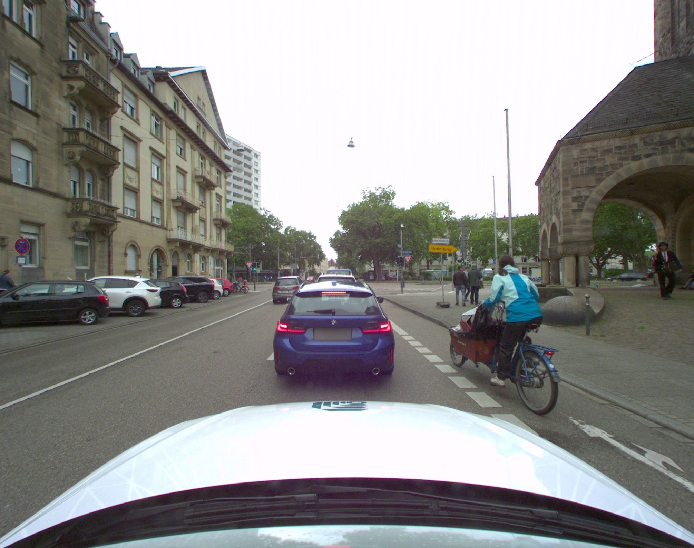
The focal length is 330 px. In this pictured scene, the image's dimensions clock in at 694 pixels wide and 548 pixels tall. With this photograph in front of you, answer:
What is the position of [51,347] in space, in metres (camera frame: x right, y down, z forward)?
(-7.15, 1.75, 7.79)

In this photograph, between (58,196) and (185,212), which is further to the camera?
(185,212)

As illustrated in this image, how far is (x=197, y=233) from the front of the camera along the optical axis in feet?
111

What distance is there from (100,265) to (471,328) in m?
22.6

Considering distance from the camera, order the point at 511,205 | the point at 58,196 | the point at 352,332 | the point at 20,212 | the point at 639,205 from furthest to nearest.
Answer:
1. the point at 639,205
2. the point at 58,196
3. the point at 20,212
4. the point at 511,205
5. the point at 352,332

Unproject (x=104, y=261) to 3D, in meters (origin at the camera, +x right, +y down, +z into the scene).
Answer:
(-15.09, -0.76, 20.13)

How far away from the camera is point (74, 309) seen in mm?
10884

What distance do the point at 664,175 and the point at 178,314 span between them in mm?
21902

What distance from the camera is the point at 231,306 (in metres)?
18.8

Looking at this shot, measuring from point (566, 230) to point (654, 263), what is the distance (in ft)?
10.1

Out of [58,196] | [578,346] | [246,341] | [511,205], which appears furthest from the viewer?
[58,196]

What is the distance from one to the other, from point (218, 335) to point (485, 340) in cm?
700

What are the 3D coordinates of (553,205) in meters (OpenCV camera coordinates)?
(9.75, -3.23, 16.30)

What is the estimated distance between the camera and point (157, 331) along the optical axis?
393 inches

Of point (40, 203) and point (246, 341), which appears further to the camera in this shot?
point (40, 203)

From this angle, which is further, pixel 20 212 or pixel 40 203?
pixel 40 203

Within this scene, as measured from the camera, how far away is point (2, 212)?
45.3 feet

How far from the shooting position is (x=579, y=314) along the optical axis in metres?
8.84

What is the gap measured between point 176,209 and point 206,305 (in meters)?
14.9

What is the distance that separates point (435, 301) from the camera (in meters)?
17.5

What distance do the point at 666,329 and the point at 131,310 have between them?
1706cm

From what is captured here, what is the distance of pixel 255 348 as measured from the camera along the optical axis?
7082mm

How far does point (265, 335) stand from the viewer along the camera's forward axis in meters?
8.60
